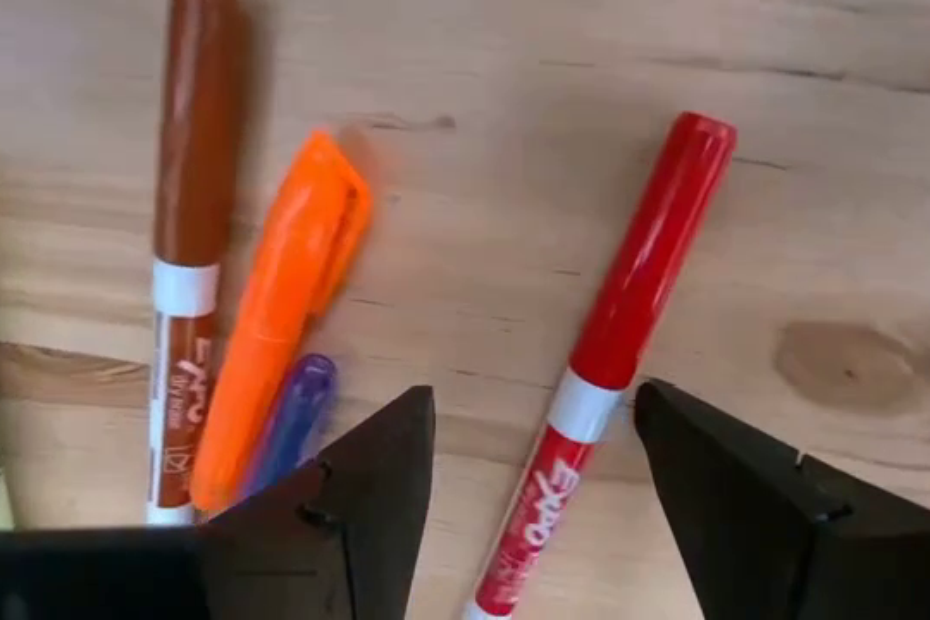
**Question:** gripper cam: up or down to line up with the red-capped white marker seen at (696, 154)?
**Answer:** Up from the camera's view.

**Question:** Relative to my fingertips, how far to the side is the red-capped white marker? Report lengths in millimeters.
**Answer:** For the red-capped white marker: 20 mm right.

